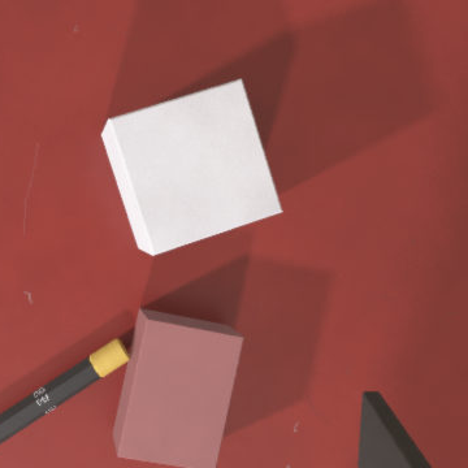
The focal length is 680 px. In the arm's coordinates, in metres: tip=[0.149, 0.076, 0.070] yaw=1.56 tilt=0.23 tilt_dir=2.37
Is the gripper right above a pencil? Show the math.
Pencil: at (53, 394)
Going straight down, the gripper lands at: (122, 327)
Error right in the picture: about -0.027 m
Error up in the picture: about -0.024 m
Picture right, in the arm's axes = (cos(yaw), sin(yaw)) = (cos(1.56), sin(1.56)) = (0.011, 1.000)
Picture up, in the arm's axes = (-sin(yaw), cos(yaw)) = (-1.000, 0.011)
Move = error right * picture right + error up * picture up = -0.027 * (0.011, 1.000) + (-0.024) * (-1.000, 0.011) = (0.024, -0.027) m
New position = tip + move = (0.149, 0.076) + (0.024, -0.027) = (0.173, 0.049) m
Distance to move = sqrt(0.024^2 + (-0.027)^2) = 0.036 m
Lined up (within 0.02 m)? 0.036 >= 0.02, so no
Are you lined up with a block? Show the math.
Block: at (177, 390)
Going straight down, the gripper lands at: (122, 327)
Error right in the picture: about 0.018 m
Error up in the picture: about -0.020 m
Picture right, in the arm's axes = (cos(yaw), sin(yaw)) = (cos(1.56), sin(1.56)) = (0.011, 1.000)
Picture up, in the arm's axes = (-sin(yaw), cos(yaw)) = (-1.000, 0.011)
Move = error right * picture right + error up * picture up = 0.018 * (0.011, 1.000) + (-0.020) * (-1.000, 0.011) = (0.020, 0.018) m
New position = tip + move = (0.149, 0.076) + (0.020, 0.018) = (0.169, 0.094) m
Distance to move = sqrt(0.020^2 + 0.018^2) = 0.027 m
Lined up (within 0.02 m)? 0.027 >= 0.02, so no
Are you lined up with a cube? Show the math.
Cube: at (190, 168)
Going straight down, the gripper lands at: (122, 327)
Error right in the picture: about 0.018 m
Error up in the picture: about 0.061 m
Picture right, in the arm's axes = (cos(yaw), sin(yaw)) = (cos(1.56), sin(1.56)) = (0.011, 1.000)
Picture up, in the arm's axes = (-sin(yaw), cos(yaw)) = (-1.000, 0.011)
Move = error right * picture right + error up * picture up = 0.018 * (0.011, 1.000) + 0.061 * (-1.000, 0.011) = (-0.061, 0.019) m
New position = tip + move = (0.149, 0.076) + (-0.061, 0.019) = (0.088, 0.095) m
Distance to move = sqrt((-0.061)^2 + 0.019^2) = 0.064 m
Lined up (within 0.02 m)? 0.064 >= 0.02, so no
